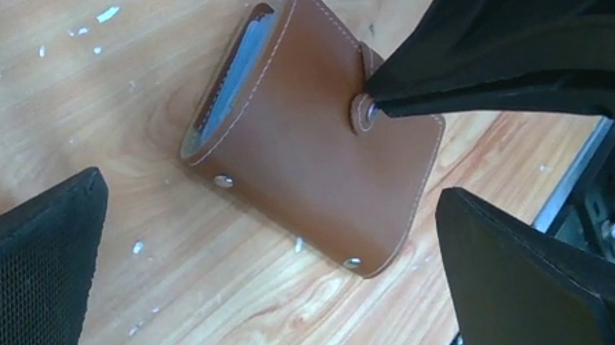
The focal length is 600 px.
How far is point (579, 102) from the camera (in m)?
0.18
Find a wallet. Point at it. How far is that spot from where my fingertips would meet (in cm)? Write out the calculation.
Where the fingertips would meet: pixel (271, 197), depth ≈ 14.9 cm
Wallet: pixel (295, 145), depth ≈ 21.6 cm
Forward = object depth − fingertip depth = 21.6 − 14.9 = 6.7 cm
Right of the fingertips ≈ 0.8 cm
Down from the fingertips ≈ -1.1 cm
Total distance = √(forward² + right² + down²) = √(6.7² + 0.8² + (-1.1)²) = 6.8 cm
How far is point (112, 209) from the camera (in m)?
0.19
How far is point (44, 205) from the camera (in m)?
0.12
